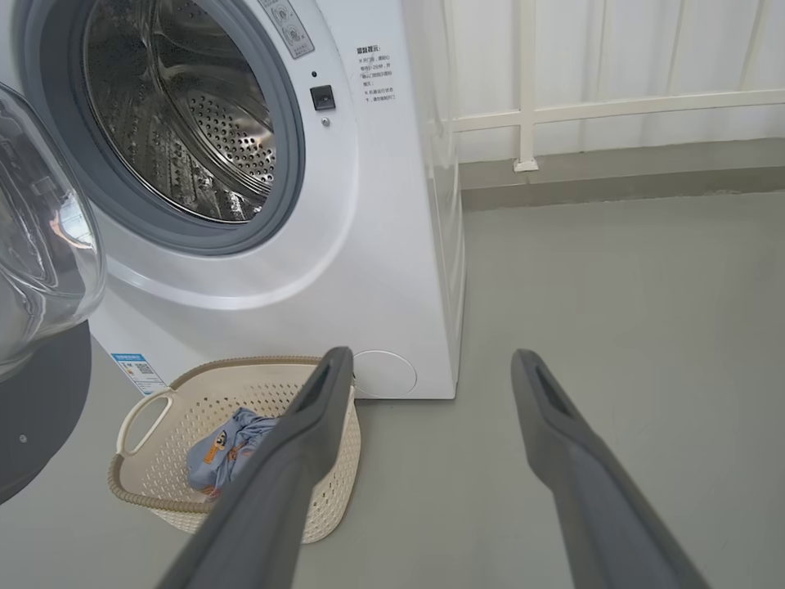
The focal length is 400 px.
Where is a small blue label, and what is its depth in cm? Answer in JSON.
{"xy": [137, 372], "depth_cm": 67.0}
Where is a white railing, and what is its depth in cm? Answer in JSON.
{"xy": [631, 102], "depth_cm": 103.5}
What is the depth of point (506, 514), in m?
0.477
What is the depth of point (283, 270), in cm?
51.7
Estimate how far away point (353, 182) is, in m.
0.430
